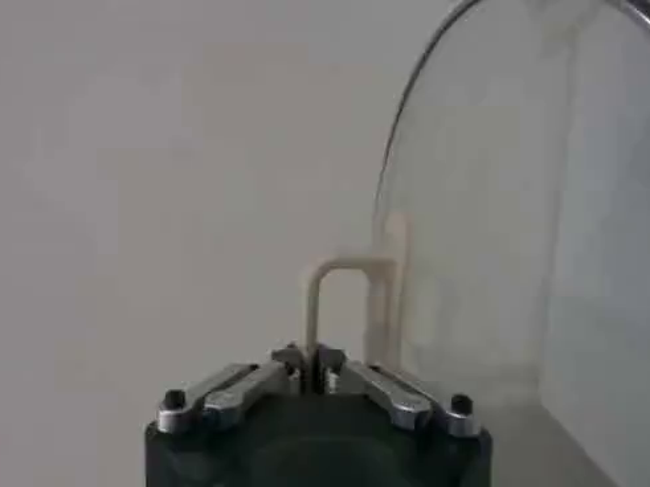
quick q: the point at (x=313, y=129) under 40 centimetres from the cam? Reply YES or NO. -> NO
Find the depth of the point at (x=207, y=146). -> I'd estimate 56.2 centimetres.
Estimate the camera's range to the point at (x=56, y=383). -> Looks like 63.6 centimetres.
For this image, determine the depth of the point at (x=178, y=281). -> 60.3 centimetres from the camera.
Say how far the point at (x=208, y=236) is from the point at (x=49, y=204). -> It comes to 22.9 centimetres.
